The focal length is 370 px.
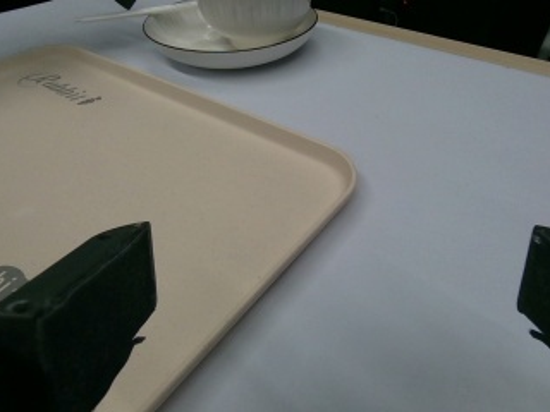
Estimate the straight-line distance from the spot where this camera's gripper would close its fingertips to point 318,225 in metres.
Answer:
0.093

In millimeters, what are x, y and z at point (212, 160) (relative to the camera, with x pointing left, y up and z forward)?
(43, 32, 263)

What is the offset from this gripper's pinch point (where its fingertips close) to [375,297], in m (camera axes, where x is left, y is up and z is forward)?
(-0.034, -0.039, 0.072)

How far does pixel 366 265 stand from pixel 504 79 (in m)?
0.249

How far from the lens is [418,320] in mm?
173

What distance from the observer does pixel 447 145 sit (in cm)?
26.4

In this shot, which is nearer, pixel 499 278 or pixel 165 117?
pixel 499 278

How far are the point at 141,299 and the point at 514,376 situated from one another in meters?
0.156

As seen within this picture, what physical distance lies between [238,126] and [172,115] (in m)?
0.058

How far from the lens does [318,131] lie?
28.5cm

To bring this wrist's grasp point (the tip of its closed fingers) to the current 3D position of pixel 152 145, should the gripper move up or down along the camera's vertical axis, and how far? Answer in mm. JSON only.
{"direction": "up", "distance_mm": 51}

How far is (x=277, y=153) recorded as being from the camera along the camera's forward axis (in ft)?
0.862

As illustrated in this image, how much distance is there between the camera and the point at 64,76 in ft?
1.216

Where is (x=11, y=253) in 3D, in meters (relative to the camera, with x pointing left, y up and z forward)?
(0.146, -0.026, 0.216)

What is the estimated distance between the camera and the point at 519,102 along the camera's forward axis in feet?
0.973

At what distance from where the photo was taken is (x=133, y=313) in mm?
81

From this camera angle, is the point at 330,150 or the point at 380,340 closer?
the point at 380,340

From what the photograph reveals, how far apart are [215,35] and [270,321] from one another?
33.8cm

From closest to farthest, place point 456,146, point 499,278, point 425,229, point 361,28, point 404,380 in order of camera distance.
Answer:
point 404,380, point 499,278, point 425,229, point 456,146, point 361,28

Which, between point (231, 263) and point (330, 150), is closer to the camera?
point (231, 263)

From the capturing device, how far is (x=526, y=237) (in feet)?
0.662

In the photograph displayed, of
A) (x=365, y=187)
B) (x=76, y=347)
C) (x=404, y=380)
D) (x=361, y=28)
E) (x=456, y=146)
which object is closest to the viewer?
(x=76, y=347)

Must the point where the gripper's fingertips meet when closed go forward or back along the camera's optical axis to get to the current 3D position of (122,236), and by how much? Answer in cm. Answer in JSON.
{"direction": "back", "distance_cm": 3.0}

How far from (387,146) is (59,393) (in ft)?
0.813

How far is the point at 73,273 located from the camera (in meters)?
0.068

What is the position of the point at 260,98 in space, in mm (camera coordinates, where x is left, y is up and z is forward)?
(12, 93, 324)

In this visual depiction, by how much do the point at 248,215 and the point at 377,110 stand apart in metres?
0.151
